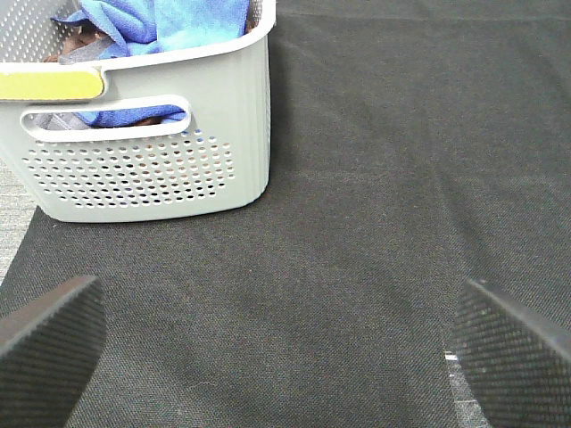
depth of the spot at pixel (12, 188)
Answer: 48.0 centimeters
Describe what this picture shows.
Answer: A light grey plastic basket holding blue and other cloths sits on a dark fabric-covered surface, with ridged gripper fingers at the lower edges.
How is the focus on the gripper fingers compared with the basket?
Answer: The gripper fingers look blurrier than the basket.
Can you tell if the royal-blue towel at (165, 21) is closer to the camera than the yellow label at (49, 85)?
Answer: no
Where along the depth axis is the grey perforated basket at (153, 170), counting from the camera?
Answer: 38.0 centimeters
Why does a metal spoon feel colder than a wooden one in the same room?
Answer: Metal conducts heat away from your hand faster than wood does.
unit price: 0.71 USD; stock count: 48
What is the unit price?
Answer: 0.71 USD
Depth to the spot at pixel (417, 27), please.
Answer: 67.2 centimeters
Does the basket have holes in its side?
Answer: Yes, many small holes.
